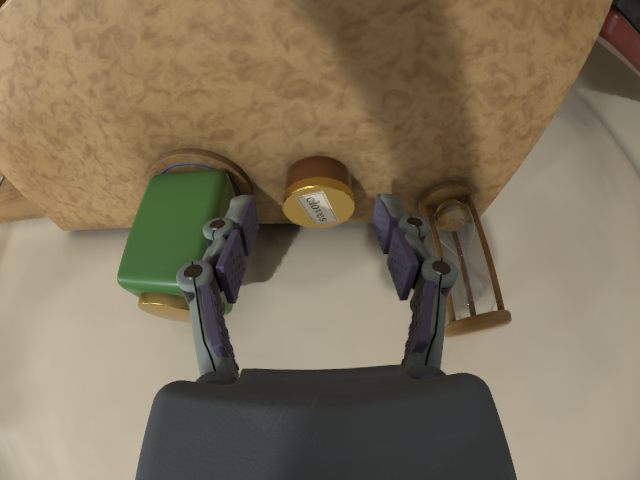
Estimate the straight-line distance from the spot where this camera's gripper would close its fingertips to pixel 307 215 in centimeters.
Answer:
6.3

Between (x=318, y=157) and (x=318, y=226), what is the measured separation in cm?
5.7

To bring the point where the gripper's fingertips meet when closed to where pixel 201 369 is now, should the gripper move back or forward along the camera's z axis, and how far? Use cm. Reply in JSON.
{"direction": "back", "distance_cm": 7.1}

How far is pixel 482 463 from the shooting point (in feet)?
0.098

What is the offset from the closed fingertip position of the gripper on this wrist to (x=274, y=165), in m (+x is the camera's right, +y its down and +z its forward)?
(-0.032, -0.048, 0.054)

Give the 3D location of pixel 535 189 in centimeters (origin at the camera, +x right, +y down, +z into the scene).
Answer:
(34.0, -8.0, 31.9)

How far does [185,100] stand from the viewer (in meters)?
0.136

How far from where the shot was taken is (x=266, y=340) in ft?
0.728

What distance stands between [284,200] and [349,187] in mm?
48

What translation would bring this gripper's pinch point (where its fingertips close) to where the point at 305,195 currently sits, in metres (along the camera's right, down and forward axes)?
(-0.008, -0.022, 0.039)

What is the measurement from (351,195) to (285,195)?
0.047 metres

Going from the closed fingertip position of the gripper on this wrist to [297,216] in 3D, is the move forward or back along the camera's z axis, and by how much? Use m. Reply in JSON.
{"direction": "forward", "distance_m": 0.062}

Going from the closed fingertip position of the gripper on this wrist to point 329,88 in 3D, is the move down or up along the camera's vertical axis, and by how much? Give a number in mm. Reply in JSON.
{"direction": "up", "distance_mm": 80}

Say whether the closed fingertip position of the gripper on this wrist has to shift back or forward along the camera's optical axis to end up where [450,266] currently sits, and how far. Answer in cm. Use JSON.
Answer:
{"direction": "back", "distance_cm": 4.5}

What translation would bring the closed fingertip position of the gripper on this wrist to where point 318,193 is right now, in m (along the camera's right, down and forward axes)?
(0.001, -0.023, 0.038)

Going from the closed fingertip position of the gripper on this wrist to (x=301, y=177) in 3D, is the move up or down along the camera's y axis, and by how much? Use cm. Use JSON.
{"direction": "up", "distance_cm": 3.5}

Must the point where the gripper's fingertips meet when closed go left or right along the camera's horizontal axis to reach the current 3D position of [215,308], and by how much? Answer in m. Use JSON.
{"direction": "left", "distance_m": 0.033}

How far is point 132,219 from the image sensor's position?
9.76 inches

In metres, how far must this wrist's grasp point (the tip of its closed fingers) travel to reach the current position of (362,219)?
0.131

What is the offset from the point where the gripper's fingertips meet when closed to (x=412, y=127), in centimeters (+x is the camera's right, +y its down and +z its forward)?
(6.5, -6.8, 2.2)
